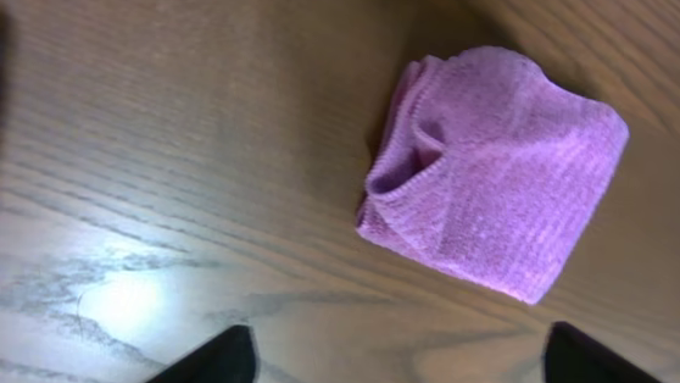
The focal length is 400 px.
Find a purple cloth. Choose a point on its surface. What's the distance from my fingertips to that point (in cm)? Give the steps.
Where the fingertips would meet: at (389, 342), depth: about 9.5 cm
Purple cloth: at (494, 168), depth: about 22.7 cm
Forward = object depth - fingertip depth = 22.7 - 9.5 = 13.2 cm
Right of the fingertips: about 5.9 cm
Down from the fingertips: about -5.3 cm
Distance = sqrt(forward^2 + right^2 + down^2) = sqrt(13.2^2 + 5.9^2 + (-5.3)^2) = 15.4 cm
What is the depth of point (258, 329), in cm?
23.2
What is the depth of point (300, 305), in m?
0.237
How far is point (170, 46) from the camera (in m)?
0.195
